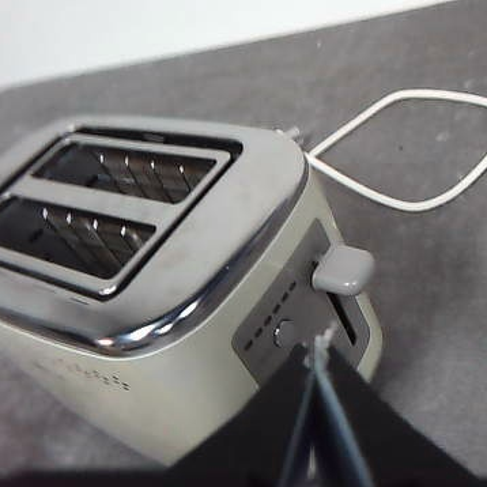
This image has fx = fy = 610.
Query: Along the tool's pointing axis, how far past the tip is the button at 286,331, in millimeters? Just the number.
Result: 155
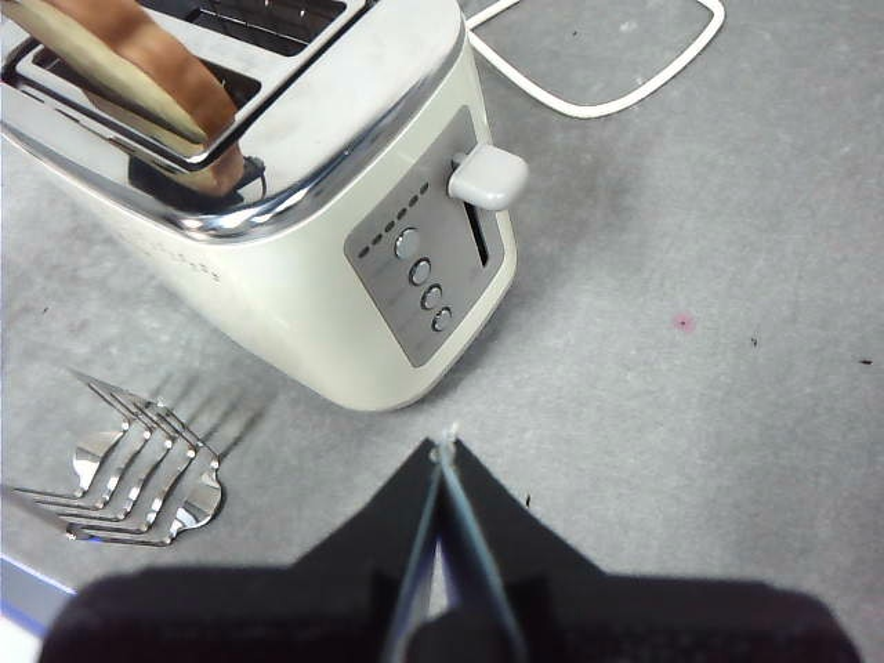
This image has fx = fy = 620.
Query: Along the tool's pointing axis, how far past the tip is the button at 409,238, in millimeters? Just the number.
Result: 144
